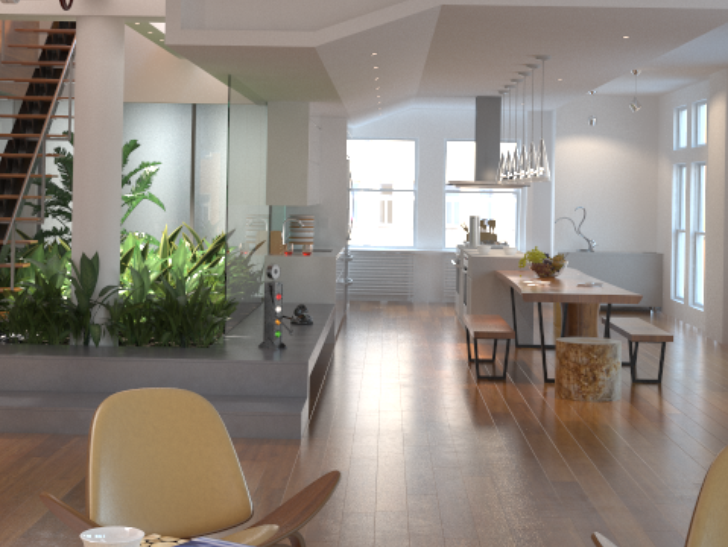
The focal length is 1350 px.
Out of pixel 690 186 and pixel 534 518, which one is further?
pixel 690 186

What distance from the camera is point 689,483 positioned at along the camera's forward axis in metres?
6.82

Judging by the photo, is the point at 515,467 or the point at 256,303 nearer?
the point at 515,467

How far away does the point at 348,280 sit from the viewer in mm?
16015

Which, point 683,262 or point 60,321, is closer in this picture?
point 60,321

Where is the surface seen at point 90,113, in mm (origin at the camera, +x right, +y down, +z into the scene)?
(-1831, -1073, 8955)

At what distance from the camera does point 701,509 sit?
3894mm

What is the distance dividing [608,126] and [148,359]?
33.0 feet

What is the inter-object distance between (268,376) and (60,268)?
182 cm

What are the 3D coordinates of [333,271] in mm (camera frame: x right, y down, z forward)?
(-286, -26, 12700)

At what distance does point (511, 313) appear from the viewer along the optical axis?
12.9 meters

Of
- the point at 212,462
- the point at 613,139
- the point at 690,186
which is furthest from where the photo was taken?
the point at 613,139

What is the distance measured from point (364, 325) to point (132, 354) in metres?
6.05

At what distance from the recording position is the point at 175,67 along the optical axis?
43.3 ft

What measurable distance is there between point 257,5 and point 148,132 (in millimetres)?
5634

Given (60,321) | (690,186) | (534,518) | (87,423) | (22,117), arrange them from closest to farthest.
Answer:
(534,518)
(87,423)
(60,321)
(22,117)
(690,186)

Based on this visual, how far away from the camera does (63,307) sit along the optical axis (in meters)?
8.98

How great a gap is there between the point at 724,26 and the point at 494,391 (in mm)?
3196

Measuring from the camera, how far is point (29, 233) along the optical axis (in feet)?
43.7

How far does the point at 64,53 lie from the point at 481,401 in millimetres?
5215

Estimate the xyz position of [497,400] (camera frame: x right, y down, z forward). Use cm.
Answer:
(93, 87, 942)

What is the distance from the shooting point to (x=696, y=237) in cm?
1525

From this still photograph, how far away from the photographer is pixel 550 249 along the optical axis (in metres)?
17.5
